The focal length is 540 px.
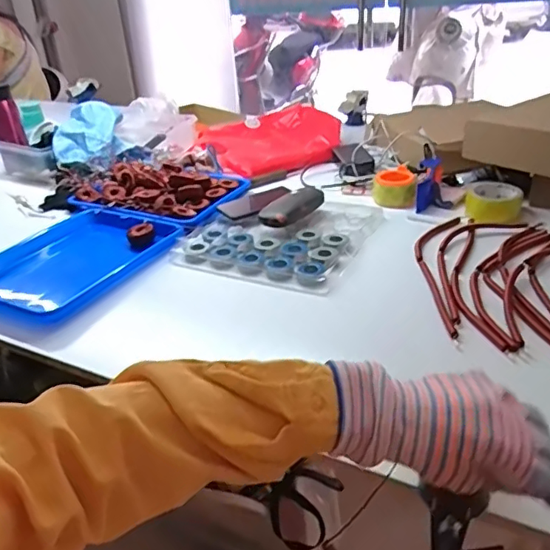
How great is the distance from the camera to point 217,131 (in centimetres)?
143.5

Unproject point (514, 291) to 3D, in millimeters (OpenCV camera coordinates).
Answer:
(330, 23, 748)

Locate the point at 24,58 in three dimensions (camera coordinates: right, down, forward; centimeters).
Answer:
(-114.0, -98.9, 246.6)

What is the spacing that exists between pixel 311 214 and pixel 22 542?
798 mm

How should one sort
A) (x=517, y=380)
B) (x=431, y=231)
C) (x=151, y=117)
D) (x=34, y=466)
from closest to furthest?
(x=34, y=466) < (x=517, y=380) < (x=431, y=231) < (x=151, y=117)

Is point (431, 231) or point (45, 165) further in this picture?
point (45, 165)

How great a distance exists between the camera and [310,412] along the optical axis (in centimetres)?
32.3

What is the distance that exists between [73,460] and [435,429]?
20.6cm

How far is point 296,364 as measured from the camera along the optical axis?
0.350 m

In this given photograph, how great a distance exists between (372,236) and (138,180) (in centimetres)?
49.1

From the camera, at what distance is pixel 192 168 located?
1245 mm

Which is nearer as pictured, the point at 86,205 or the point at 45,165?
the point at 86,205

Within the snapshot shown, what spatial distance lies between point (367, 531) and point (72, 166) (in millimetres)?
1033

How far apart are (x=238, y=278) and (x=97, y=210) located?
358 millimetres

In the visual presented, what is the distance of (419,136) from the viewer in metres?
1.138

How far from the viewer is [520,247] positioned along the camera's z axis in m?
0.867

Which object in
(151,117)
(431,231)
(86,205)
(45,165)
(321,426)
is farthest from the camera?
(151,117)

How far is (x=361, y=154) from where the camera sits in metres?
1.202

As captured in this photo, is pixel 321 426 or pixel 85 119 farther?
pixel 85 119

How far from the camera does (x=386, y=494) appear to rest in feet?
3.812

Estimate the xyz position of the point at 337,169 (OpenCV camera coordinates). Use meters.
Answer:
(0.142, -0.239, 1.230)

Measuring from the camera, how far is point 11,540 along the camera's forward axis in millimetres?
268

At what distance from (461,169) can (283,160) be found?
15.79 inches
